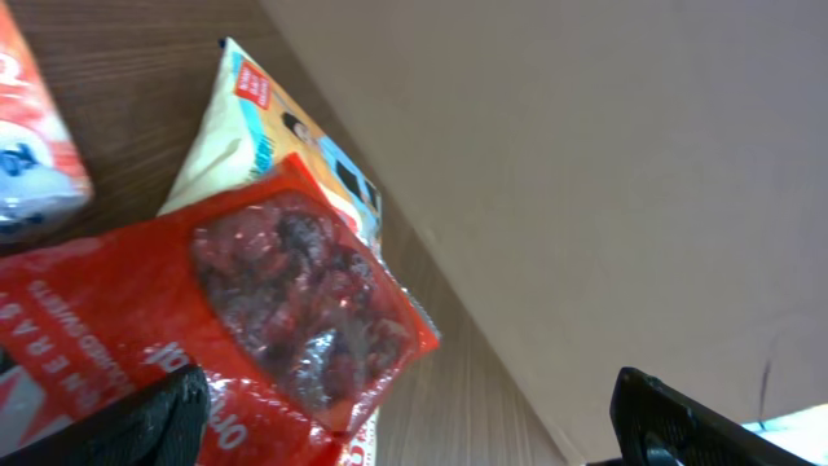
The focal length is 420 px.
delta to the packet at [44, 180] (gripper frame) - 10.1 cm left, 3.6 cm up, 3.8 cm forward
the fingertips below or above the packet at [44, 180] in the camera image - below
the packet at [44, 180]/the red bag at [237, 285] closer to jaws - the red bag
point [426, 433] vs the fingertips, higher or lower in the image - lower
